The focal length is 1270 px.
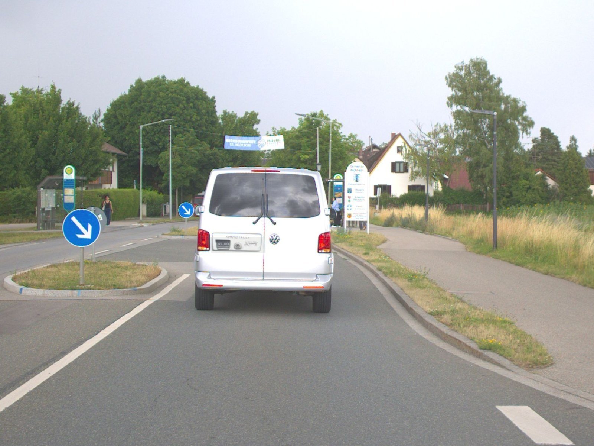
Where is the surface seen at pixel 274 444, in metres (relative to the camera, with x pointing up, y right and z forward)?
(-1.38, -0.14, 7.98)

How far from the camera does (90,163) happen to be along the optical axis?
65004mm

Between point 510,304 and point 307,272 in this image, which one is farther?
point 510,304

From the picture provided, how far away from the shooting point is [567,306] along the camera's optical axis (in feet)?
61.8

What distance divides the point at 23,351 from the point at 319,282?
4.97m

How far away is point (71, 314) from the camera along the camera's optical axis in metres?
16.2

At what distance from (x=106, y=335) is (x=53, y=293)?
5.89 meters

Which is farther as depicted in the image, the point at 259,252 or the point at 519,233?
the point at 519,233

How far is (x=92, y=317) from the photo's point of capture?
15.9 m

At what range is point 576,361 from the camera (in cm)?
1223

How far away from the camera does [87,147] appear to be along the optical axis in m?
64.3

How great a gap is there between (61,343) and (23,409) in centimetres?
381

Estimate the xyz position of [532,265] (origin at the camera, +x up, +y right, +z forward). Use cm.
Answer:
(-102, 566, 3054)

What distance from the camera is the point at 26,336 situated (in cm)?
1371

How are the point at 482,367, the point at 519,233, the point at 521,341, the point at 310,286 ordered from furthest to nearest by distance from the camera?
the point at 519,233, the point at 310,286, the point at 521,341, the point at 482,367

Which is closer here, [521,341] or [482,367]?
[482,367]

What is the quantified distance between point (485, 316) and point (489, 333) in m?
1.81

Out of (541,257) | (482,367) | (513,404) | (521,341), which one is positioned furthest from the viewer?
(541,257)

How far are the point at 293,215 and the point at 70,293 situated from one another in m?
4.68

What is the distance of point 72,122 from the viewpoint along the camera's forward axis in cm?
6462

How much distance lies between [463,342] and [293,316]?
3.55m

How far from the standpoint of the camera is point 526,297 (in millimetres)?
20388

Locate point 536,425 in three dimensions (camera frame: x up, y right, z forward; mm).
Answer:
(-1407, 1684, 8917)
